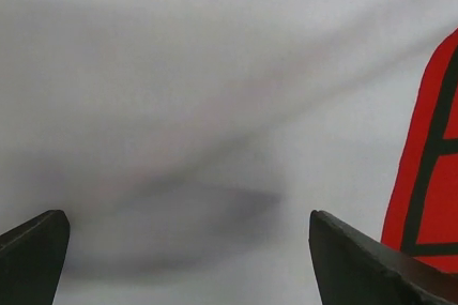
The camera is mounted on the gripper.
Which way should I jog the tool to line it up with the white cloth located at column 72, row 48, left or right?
Left

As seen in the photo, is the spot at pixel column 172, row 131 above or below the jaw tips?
Above

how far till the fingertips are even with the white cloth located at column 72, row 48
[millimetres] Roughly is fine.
36mm

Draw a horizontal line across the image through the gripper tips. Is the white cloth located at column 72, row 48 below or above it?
Above

